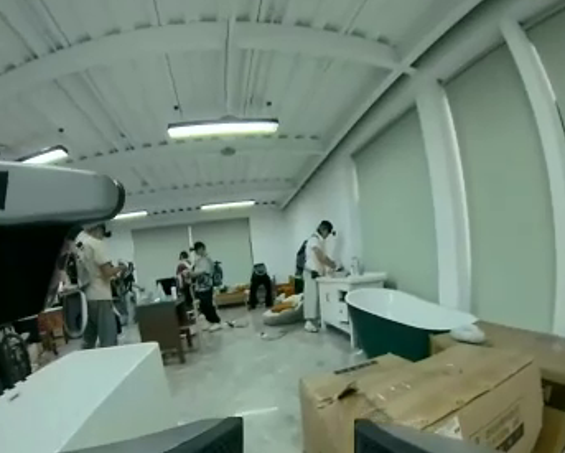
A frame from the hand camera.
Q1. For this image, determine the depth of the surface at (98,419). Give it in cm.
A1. 58.3 cm

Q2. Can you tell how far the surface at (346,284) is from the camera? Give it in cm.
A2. 266.3 cm

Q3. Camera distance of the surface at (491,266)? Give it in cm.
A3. 151.9 cm

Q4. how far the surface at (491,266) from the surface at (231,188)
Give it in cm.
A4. 460.4 cm

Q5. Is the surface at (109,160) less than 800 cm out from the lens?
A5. Yes

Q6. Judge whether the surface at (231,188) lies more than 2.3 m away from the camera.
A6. Yes

